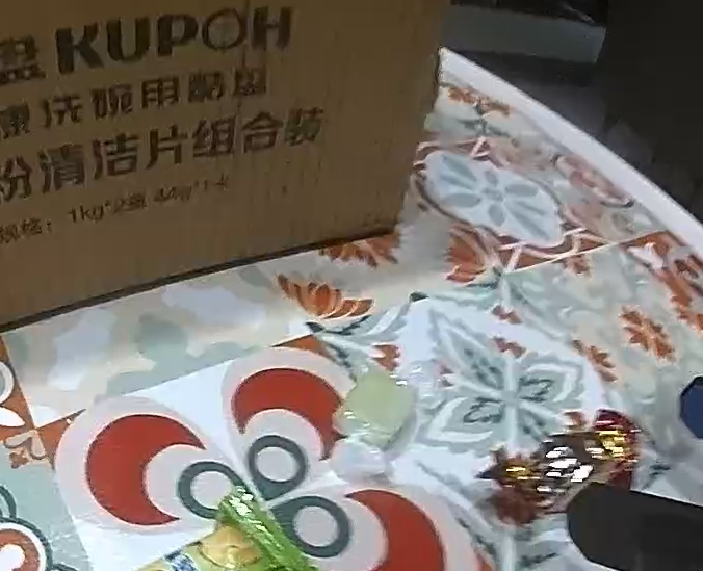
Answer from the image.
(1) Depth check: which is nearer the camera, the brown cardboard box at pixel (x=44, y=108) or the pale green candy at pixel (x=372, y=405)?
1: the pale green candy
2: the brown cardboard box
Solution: 2
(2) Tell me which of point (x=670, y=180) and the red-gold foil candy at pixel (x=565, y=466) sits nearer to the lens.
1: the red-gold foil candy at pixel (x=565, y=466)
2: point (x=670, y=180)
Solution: 1
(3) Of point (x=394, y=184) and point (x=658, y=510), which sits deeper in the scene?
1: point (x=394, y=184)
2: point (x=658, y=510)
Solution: 1
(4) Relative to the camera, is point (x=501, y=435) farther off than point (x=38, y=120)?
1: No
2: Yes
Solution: 2
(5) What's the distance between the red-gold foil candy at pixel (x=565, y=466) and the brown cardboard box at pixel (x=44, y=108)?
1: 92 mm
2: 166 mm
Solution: 2
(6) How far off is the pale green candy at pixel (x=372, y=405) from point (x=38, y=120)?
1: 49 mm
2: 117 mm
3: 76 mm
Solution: 2
